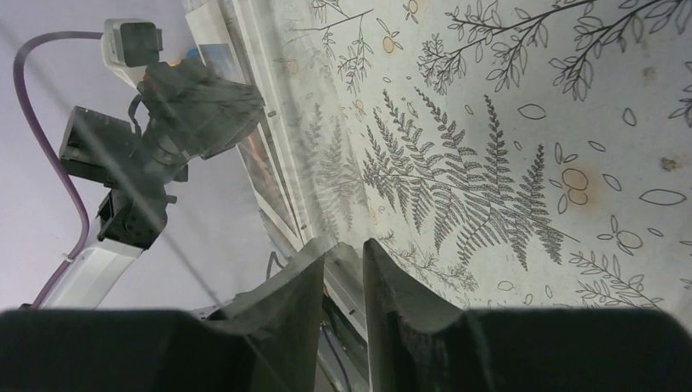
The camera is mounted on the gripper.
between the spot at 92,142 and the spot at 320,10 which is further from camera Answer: The spot at 92,142
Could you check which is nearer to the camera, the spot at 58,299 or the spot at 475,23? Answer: The spot at 475,23
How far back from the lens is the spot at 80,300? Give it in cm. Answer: Around 45.0 cm
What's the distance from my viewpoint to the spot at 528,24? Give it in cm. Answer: Around 11.4 cm
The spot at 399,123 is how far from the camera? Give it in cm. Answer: Around 20.2 cm
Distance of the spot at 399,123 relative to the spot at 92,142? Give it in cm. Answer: Around 33.3 cm
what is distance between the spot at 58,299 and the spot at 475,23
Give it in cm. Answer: Around 53.5 cm
